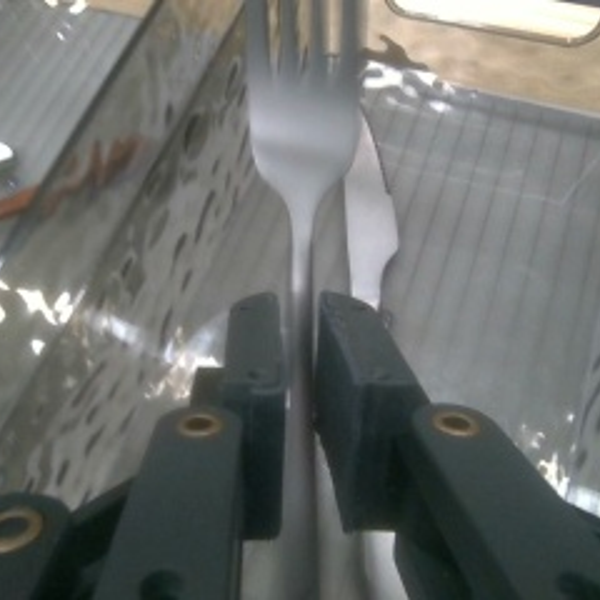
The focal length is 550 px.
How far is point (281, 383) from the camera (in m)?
0.075
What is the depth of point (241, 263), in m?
0.226
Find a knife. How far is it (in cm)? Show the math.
Position in the image: (371, 218)
Endpoints: (345, 213), (393, 211)
Apparent span = sqrt((393 - 345)**2 + (213 - 211)**2) = 48 px
Physical span ~ 1.9 cm
Depth = focal length * physical span / apparent span = 550 * 1.9 / 48 = 21.8 cm
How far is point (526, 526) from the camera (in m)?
0.050
